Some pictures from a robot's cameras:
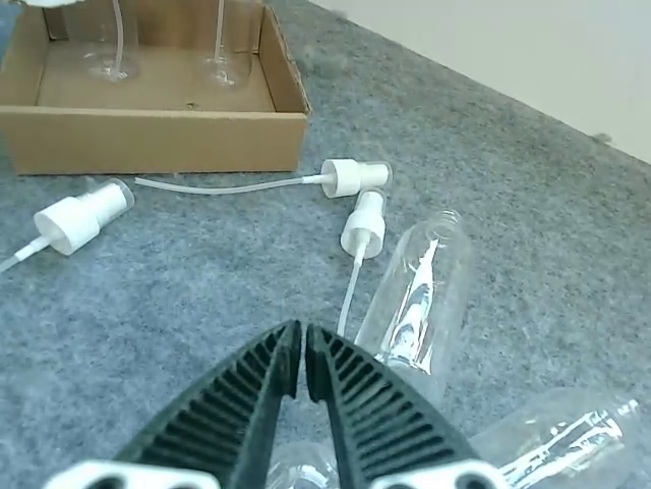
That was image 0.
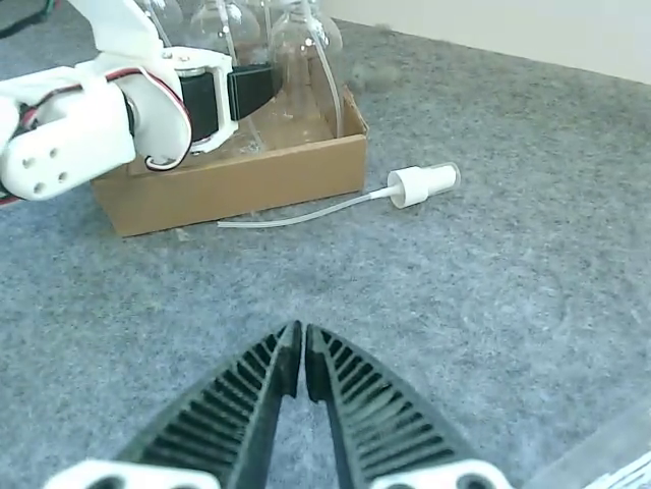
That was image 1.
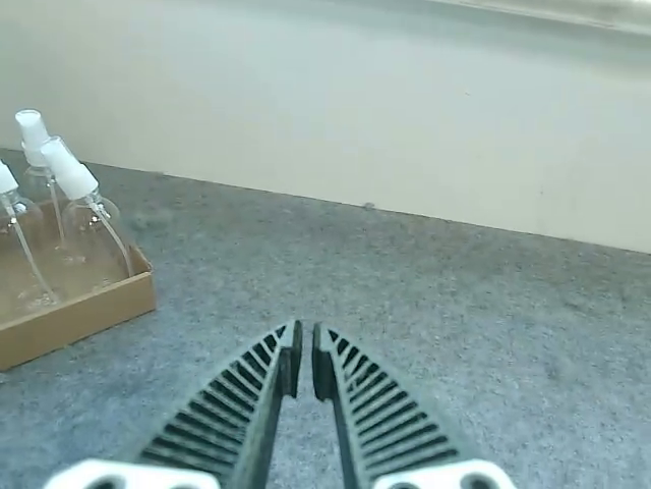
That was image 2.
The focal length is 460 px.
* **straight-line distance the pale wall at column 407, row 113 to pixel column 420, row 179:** 8.0 cm.
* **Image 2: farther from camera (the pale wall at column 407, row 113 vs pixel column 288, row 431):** The pale wall at column 407, row 113.
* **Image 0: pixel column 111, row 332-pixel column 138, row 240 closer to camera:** Pixel column 111, row 332.
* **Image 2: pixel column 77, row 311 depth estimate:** 33.8 cm.
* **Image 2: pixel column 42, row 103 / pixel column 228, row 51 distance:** 24.6 cm.
